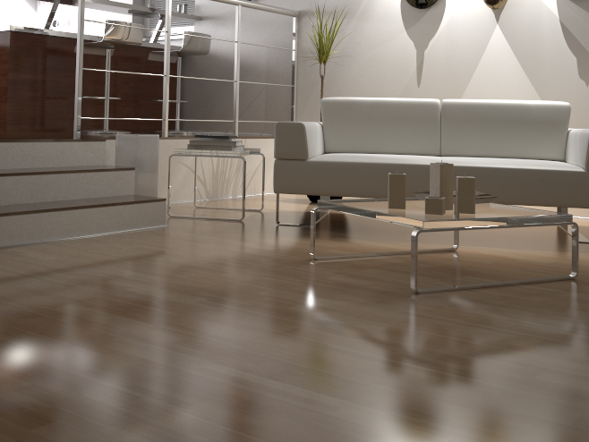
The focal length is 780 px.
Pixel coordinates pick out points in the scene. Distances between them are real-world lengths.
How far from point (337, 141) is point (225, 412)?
3.29 metres

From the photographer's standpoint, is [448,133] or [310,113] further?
[310,113]

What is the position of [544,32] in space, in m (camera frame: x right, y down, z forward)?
(1.68, -1.26, 5.26)

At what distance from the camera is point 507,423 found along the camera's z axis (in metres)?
1.68

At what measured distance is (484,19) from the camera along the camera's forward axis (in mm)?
5474

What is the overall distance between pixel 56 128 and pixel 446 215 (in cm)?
392

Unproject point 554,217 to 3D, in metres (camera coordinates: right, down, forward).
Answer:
(0.99, -0.02, 3.13)

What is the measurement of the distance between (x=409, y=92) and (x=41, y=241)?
3.22m

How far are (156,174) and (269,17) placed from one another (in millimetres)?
2386

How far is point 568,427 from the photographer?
1.68m

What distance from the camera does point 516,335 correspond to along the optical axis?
2341 mm

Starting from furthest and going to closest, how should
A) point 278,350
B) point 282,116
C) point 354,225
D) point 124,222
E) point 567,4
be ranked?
point 282,116 → point 567,4 → point 354,225 → point 124,222 → point 278,350

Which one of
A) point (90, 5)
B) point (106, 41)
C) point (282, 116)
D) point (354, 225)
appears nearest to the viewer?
point (354, 225)

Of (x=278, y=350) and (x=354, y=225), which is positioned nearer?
(x=278, y=350)

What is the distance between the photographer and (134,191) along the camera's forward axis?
182 inches

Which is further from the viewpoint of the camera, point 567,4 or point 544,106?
point 567,4

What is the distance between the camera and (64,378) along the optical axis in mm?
1807

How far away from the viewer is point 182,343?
83.6 inches

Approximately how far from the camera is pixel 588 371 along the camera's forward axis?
6.71ft

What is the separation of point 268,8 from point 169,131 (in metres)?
1.31

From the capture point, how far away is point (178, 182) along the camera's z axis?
5.38 meters

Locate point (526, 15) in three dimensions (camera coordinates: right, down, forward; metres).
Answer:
(1.59, -1.39, 5.31)

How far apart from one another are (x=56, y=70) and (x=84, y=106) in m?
0.40
